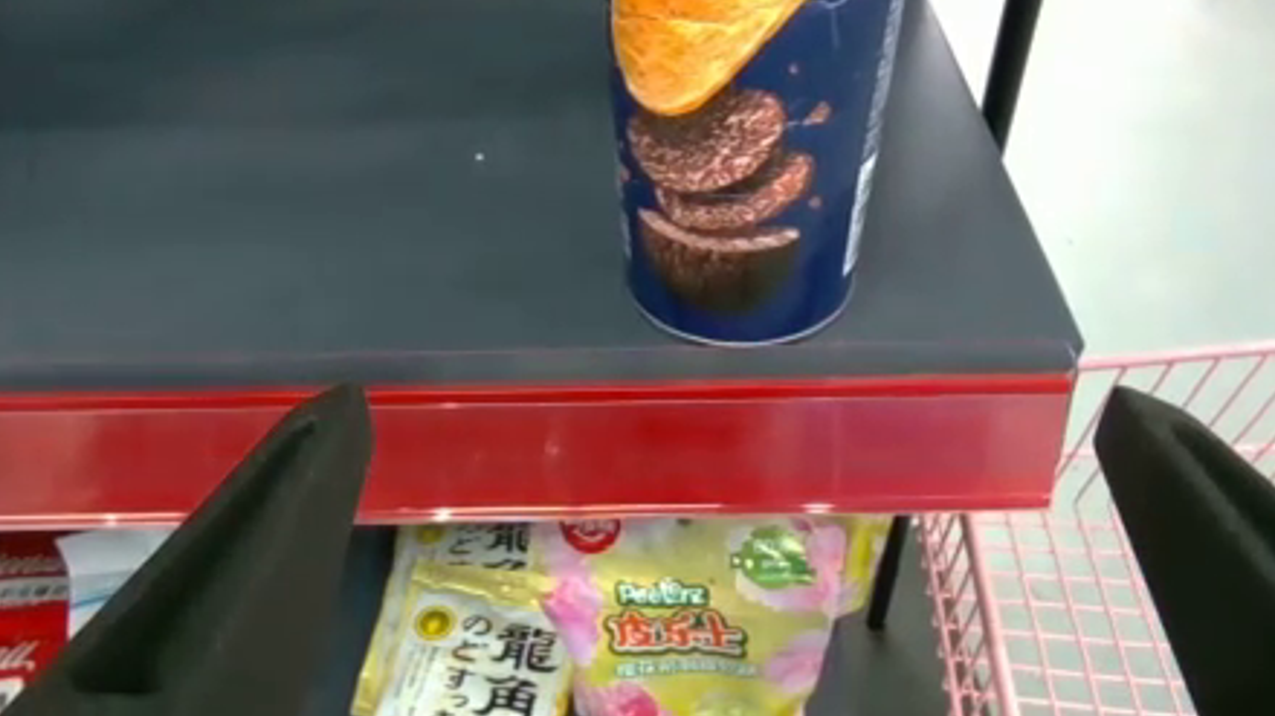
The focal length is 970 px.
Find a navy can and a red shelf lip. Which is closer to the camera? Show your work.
Navy can: pixel (754, 10), depth ≈ 19.9 cm
Red shelf lip: pixel (812, 444), depth ≈ 26.9 cm
Compare the depths: 19.9 < 26.9
Closer to the camera: navy can
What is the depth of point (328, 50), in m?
0.416
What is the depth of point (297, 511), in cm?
10.0
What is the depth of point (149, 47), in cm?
42.9
